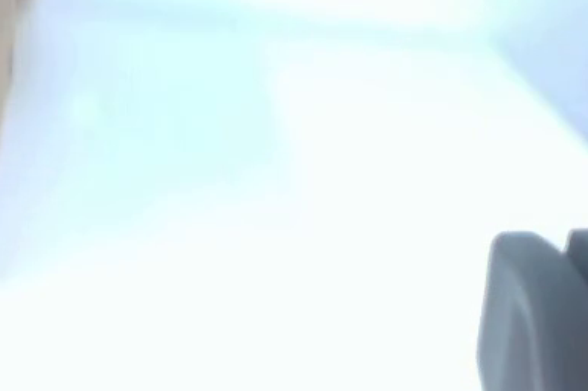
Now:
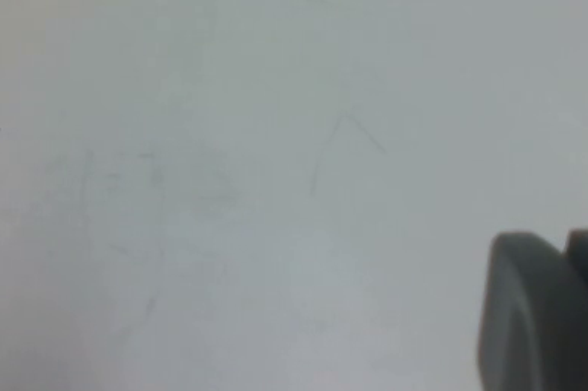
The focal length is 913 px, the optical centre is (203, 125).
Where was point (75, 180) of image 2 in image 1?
out of view
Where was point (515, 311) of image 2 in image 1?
on the gripper
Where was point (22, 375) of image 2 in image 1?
out of view
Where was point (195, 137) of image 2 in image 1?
out of view
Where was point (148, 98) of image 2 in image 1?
out of view
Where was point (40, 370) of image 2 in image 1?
out of view
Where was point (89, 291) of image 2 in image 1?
out of view
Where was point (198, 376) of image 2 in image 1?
out of view
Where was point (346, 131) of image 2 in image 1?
out of view
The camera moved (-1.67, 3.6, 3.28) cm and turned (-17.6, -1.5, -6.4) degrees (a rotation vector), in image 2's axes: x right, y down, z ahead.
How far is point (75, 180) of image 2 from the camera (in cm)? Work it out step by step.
Match in image 1: out of view, so can't triangulate
Depth ≈ 27.9 cm
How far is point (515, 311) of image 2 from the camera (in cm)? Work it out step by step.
Match in image 1: it moves with the camera, so can't triangulate
Depth ≈ 10.5 cm
